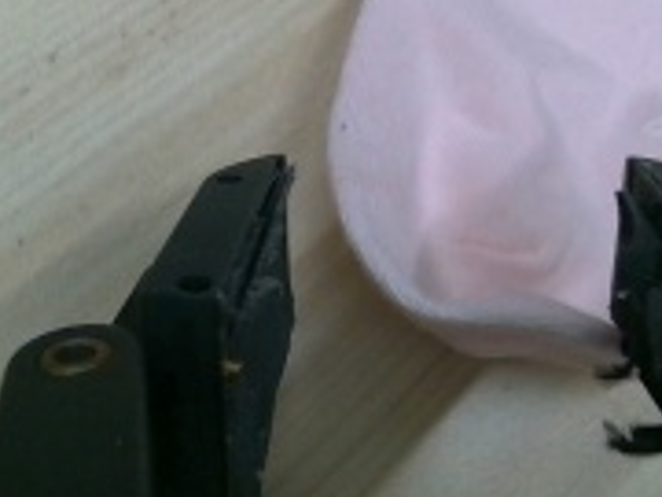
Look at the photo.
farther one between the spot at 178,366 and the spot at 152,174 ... the spot at 152,174
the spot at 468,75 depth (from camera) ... 12.9 cm
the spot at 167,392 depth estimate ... 7.5 cm
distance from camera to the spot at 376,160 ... 12.3 cm
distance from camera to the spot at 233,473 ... 7.7 cm
